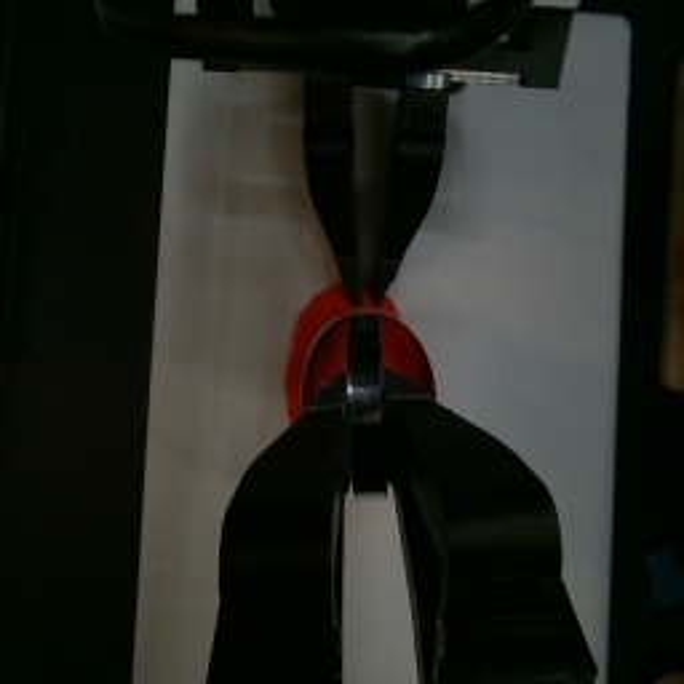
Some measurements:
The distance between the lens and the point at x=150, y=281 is twenty-five centimetres.
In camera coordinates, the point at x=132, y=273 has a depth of twenty-five centimetres.
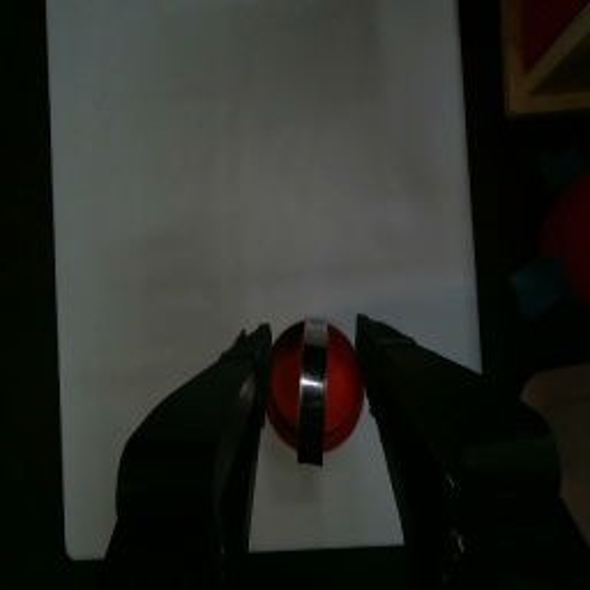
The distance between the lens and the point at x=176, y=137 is twenty-four centimetres.
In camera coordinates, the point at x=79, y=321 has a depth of twenty-four centimetres.
